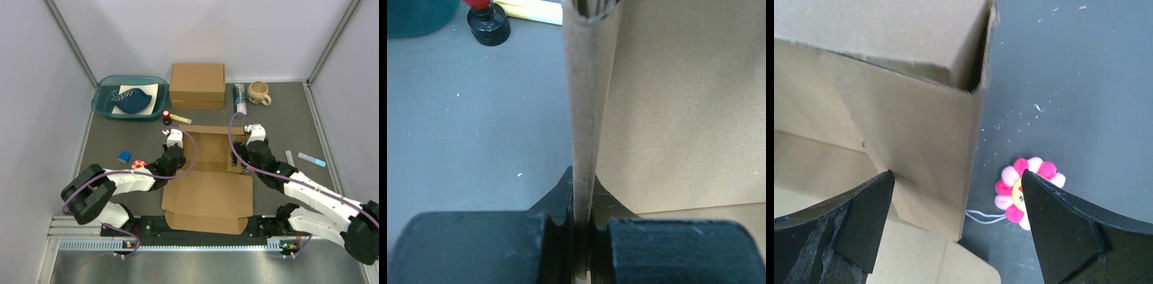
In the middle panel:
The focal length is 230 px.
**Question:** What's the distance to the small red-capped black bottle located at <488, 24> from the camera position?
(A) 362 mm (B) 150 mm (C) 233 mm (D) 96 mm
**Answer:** (C)

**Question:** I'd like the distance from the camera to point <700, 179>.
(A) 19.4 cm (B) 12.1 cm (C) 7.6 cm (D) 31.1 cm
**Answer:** (A)

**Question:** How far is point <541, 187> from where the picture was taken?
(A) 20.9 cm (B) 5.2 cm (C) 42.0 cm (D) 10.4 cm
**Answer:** (A)

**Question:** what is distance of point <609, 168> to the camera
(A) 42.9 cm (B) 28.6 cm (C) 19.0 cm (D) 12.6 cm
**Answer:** (C)

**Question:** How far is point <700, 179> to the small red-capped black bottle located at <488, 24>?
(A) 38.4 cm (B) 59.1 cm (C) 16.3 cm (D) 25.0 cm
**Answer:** (D)

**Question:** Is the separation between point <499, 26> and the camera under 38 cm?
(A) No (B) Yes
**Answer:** (B)

